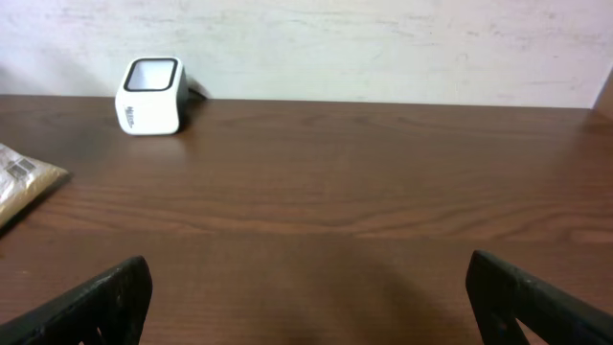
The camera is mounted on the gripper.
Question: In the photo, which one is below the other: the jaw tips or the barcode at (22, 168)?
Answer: The jaw tips appear below the barcode at (22, 168) in the photo.

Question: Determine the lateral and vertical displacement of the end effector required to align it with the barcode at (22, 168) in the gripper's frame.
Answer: Go 313 millimeters left and 67 millimeters down.

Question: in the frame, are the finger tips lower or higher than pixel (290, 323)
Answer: In the frame, the finger tips appear higher than pixel (290, 323).

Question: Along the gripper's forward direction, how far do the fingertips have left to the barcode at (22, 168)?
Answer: 237 millimeters from the fingertips.

